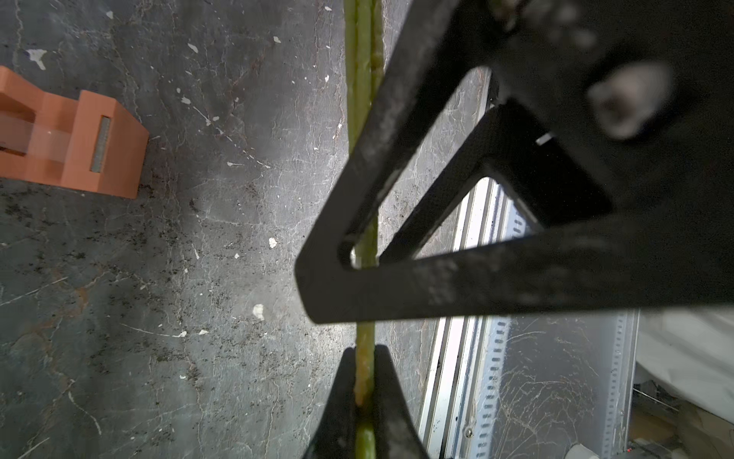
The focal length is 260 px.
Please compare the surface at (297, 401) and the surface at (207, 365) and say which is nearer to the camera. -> Pretty sure it's the surface at (207, 365).
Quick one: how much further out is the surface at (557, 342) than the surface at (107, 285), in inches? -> It's 9.7 in deeper.
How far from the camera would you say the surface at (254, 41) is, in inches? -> It's 8.0 in away.
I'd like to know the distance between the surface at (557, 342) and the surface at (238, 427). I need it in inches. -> Estimated: 18.0 in.
